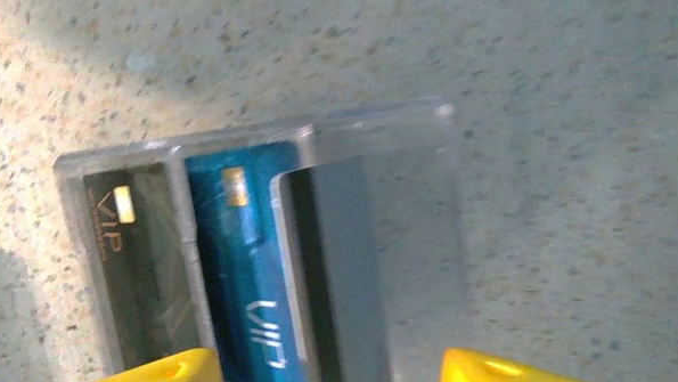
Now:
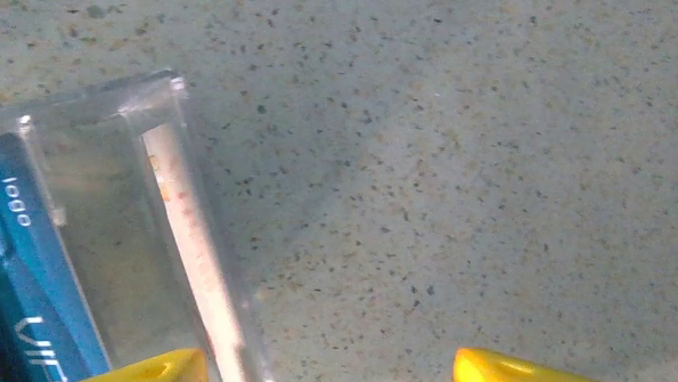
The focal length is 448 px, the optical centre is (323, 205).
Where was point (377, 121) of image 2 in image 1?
[586, 158]
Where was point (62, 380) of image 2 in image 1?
[278, 361]
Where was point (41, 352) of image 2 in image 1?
[265, 333]
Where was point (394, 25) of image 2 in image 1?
[621, 59]
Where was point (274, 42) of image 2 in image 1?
[491, 69]
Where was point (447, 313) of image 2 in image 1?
[629, 374]
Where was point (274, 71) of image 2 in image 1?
[486, 98]
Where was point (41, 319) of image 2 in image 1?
[274, 304]
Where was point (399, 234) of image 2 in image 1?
[589, 278]
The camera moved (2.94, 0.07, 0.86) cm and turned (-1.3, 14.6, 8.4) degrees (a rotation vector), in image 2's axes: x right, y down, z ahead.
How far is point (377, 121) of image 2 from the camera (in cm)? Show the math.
In image 1: (586, 158)
Lens distortion: small
With the camera's turn undone = (586, 158) rotated by (1.3, -14.6, -8.4) degrees = (442, 127)
Parallax in x = 442 - 377 = 65 px
Pixels from centre = 442 - 323 = 119 px
Depth = (focal length * move right - pixels from centre * move ahead) / parallax = (448 * 2.94 - 119 * 0.86) / 65 = (1317.12 - 102.34) / 65 = 1214.78 / 65 = 18.7 cm
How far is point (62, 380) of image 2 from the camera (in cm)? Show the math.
In image 1: (278, 361)
Lens distortion: small
With the camera's turn undone = (278, 361) rotated by (1.3, -14.6, -8.4) degrees = (183, 371)
Parallax in x = 183 - 62 = 121 px
Pixels from centre = 183 - 323 = -140 px
Depth = (focal length * move right - pixels from centre * move ahead) / parallax = (448 * 2.94 - (-140) * 0.86) / 121 = (1317.12 - (-120.4)) / 121 = 1437.52 / 121 = 11.9 cm
